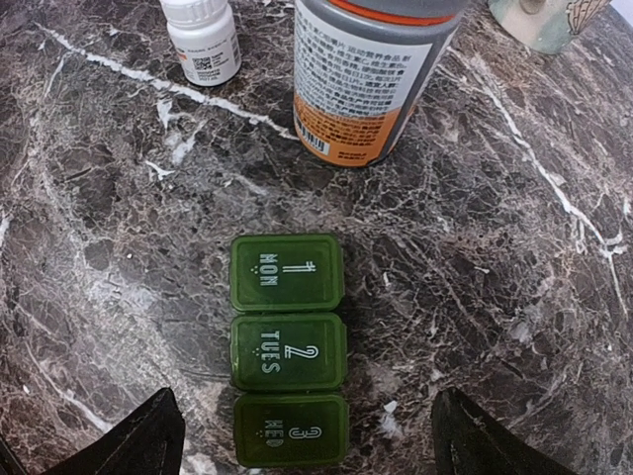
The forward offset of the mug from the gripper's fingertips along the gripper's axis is 15.2 centimetres.
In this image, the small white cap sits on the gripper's left.
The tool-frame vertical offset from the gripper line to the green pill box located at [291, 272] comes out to 2.4 centimetres up.
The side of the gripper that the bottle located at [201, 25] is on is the left.
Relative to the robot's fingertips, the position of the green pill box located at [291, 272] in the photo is higher.
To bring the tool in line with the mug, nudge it right.
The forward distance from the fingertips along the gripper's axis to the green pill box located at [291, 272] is 4.2 centimetres.
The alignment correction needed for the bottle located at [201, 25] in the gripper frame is 4.8 centimetres to the left and 11.8 centimetres up.
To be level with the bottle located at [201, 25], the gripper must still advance 9.1 centimetres.
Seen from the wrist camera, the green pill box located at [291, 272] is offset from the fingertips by 0.6 centimetres to the left.
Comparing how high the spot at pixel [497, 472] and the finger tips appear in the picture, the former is lower.
